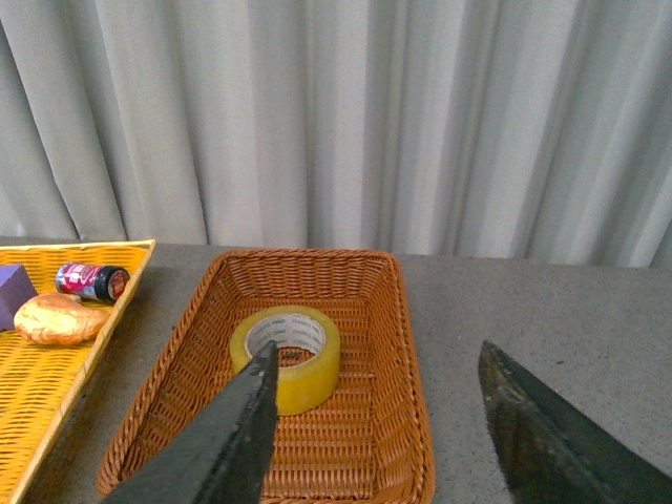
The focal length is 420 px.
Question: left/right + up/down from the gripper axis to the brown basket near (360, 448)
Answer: right 1.3 centimetres and down 26.9 centimetres

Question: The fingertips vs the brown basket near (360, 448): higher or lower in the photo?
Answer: higher

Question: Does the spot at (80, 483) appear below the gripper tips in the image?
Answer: yes

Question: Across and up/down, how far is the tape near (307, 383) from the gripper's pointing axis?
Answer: left 3.6 centimetres and down 22.3 centimetres

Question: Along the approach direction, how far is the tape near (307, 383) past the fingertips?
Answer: 19.8 centimetres

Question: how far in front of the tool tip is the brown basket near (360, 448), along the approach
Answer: 16.3 centimetres

